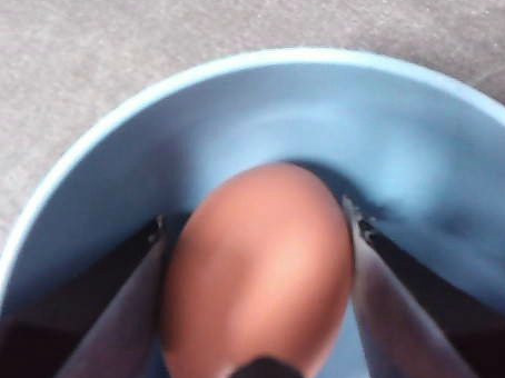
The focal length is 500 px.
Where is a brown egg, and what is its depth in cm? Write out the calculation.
Position in the image: (260, 276)
Edge pixels: (165, 282), (350, 282)
Size in pixels = 350 − 165 = 185 px
Actual size ≈ 4.3 cm
Distance from the camera = focal length × actual size ÷ size in pixels = 500 × 4.3 ÷ 185 = 11.6 cm
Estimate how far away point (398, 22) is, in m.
0.15
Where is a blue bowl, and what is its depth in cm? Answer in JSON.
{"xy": [475, 195], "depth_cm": 11.2}
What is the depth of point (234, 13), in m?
0.16
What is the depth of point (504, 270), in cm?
11.3
